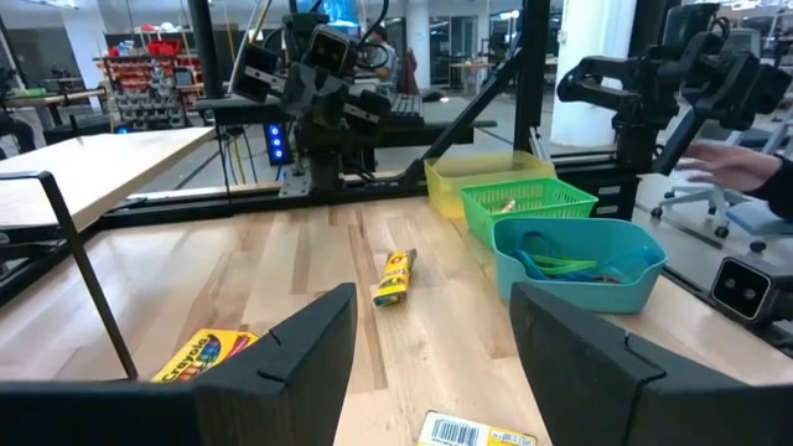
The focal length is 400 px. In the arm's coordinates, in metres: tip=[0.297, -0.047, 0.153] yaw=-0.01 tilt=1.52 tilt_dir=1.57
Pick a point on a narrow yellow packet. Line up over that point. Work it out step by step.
Narrow yellow packet: pixel (394, 284)
Spot straight below the gripper: below the picture
Offset right in the picture ≈ -0.025 m
Offset up in the picture ≈ 0.258 m
Picture right, in the arm's axes = (cos(yaw), sin(yaw)) = (cos(-0.01), sin(-0.01)) = (1.000, -0.010)
Picture up, in the arm's axes = (-sin(yaw), cos(yaw)) = (0.010, 1.000)
Move = offset right · picture right + offset up · picture up = -0.025 · (1.000, -0.010) + 0.258 · (0.010, 1.000) = (-0.022, 0.258) m
New position = tip + move = (0.297, -0.047) + (-0.022, 0.258) = (0.275, 0.211) m
Distance to move = √((-0.022)² + 0.258²) = 0.259 m
Lined up to begin with (within 0.02 m)? 0.259 ≥ 0.02, so no
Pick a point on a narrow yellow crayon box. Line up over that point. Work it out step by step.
Narrow yellow crayon box: pixel (213, 345)
Spot straight below the gripper: below the picture
Offset right in the picture ≈ -0.169 m
Offset up in the picture ≈ 0.166 m
Picture right, in the arm's axes = (cos(yaw), sin(yaw)) = (cos(-0.01), sin(-0.01)) = (1.000, -0.010)
Picture up, in the arm's axes = (-sin(yaw), cos(yaw)) = (0.010, 1.000)
Move = offset right · picture right + offset up · picture up = -0.169 · (1.000, -0.010) + 0.166 · (0.010, 1.000) = (-0.167, 0.168) m
New position = tip + move = (0.297, -0.047) + (-0.167, 0.168) = (0.130, 0.121) m
Distance to move = √((-0.167)² + 0.168²) = 0.237 m
Lined up to begin with (within 0.02 m)? 0.237 ≥ 0.02, so no
